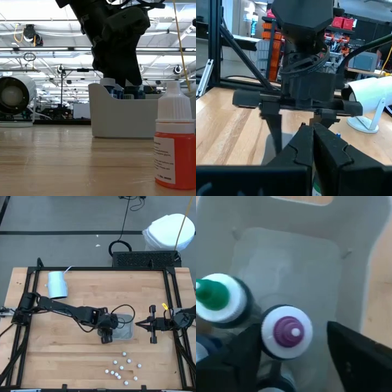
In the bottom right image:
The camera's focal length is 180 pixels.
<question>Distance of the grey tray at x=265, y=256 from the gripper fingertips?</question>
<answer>It's 11.4 cm.</answer>
